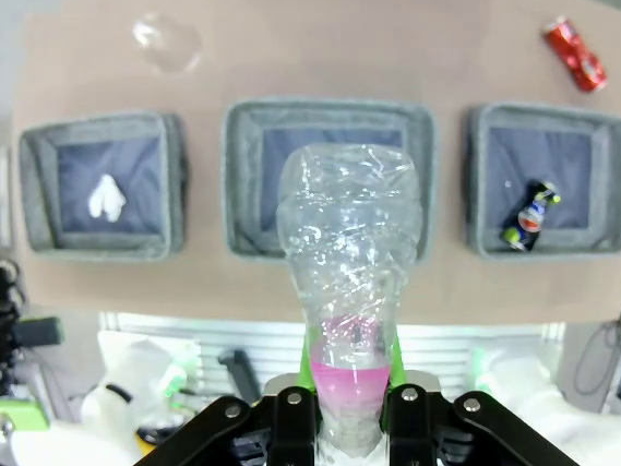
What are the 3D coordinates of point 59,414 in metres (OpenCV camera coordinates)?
(-1.447, 1.013, 1.801)

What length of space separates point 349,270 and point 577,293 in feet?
2.261

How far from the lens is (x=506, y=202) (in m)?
0.581

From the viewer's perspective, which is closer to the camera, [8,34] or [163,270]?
[163,270]

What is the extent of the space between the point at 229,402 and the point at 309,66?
0.555 m

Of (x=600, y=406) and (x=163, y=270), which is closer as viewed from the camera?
(x=163, y=270)

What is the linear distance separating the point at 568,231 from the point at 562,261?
54 mm

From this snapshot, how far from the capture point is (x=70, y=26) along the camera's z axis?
1.889 feet

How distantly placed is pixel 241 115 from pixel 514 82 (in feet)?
1.410

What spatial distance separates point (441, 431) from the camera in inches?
3.76

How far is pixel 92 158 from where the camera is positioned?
0.608m

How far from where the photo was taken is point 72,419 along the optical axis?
1797mm

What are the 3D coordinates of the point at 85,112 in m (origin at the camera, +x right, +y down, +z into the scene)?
(-0.392, -0.213, 0.602)

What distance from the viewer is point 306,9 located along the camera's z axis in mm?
555

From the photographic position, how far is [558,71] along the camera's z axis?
0.541 metres

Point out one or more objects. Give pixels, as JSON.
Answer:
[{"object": "clear water bottle", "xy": [350, 241]}]

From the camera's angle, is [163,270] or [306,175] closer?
[306,175]

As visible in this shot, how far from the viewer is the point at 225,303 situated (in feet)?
2.117
